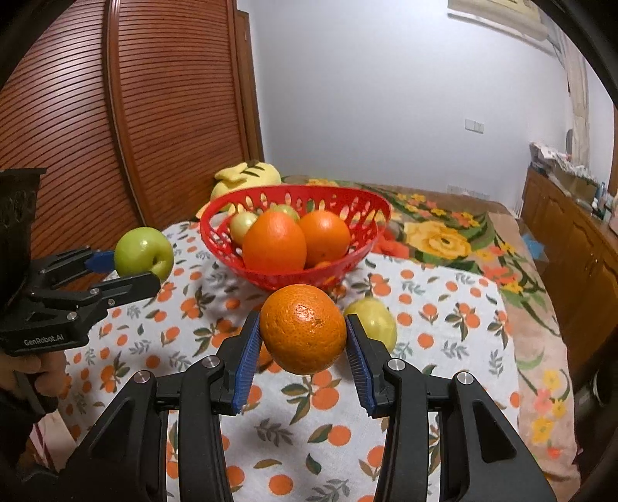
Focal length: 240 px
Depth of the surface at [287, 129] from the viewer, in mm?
Maybe 2076 millimeters.
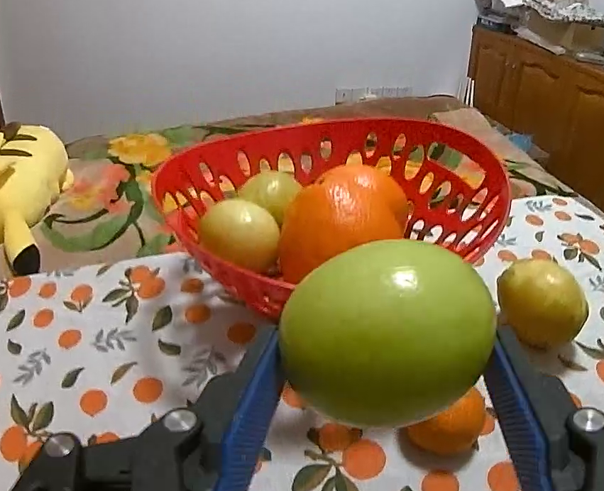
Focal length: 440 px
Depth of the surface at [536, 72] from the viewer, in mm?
Maybe 1647 millimeters.
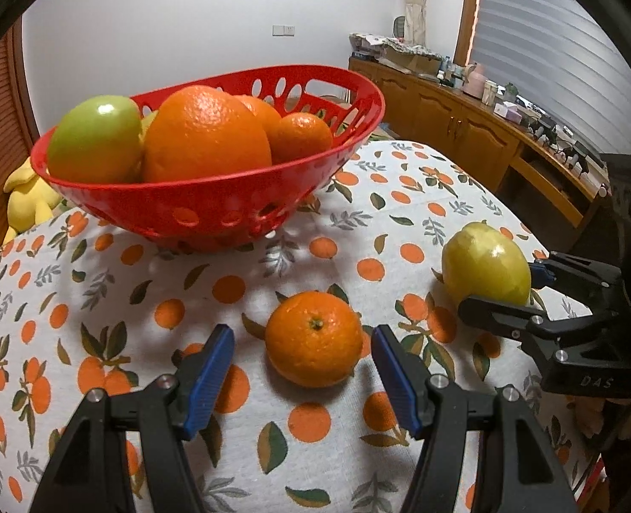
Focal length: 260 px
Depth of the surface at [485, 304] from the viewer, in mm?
Maybe 120 millimeters.
